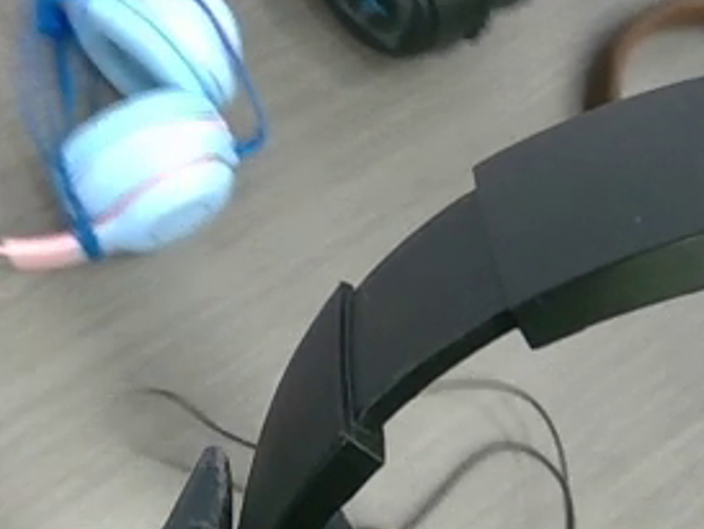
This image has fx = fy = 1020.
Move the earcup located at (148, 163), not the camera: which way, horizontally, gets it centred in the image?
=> right
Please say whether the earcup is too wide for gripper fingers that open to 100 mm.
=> nope
